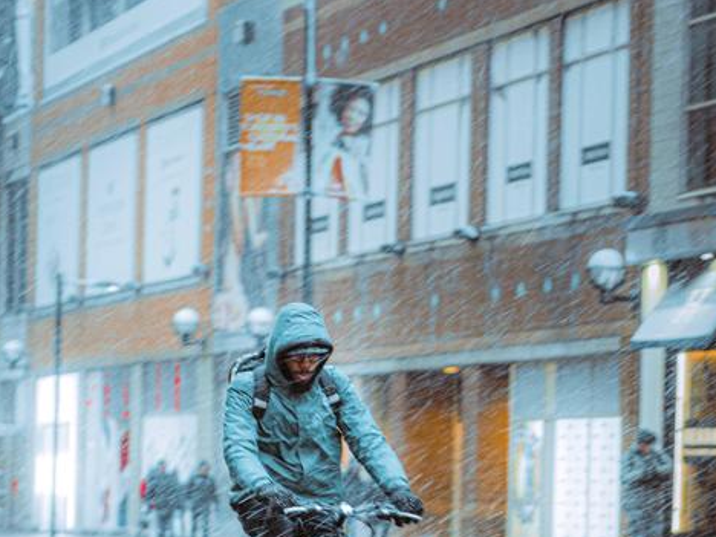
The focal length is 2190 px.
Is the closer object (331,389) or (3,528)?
(331,389)

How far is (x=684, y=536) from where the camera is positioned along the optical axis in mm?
30052

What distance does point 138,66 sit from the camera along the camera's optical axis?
57426 millimetres

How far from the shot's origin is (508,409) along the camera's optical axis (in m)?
38.1

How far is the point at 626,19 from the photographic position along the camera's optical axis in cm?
3464

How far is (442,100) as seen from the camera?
134 feet

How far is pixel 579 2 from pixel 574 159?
8.47 ft

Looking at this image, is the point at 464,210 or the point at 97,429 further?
the point at 97,429

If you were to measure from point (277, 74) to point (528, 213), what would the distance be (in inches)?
458

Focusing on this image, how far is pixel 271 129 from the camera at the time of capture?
33.6 meters

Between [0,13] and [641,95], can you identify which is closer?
[641,95]

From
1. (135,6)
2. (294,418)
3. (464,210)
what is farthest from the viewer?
(135,6)

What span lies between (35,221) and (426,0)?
26.0 metres

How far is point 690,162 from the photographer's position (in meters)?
32.8

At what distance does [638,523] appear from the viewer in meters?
25.7

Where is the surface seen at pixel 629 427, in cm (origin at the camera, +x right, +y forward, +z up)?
(420, 3388, -246)

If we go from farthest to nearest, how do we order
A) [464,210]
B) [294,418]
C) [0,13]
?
[0,13] > [464,210] > [294,418]

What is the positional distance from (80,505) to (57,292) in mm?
6086

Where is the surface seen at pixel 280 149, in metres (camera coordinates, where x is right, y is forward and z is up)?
(-1.19, 33.71, 1.83)

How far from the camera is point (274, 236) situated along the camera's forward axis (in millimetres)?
48309

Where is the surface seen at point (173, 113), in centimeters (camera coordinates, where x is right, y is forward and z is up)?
(-462, 5507, 388)

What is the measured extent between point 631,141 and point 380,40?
10126mm

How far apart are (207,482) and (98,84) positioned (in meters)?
19.6
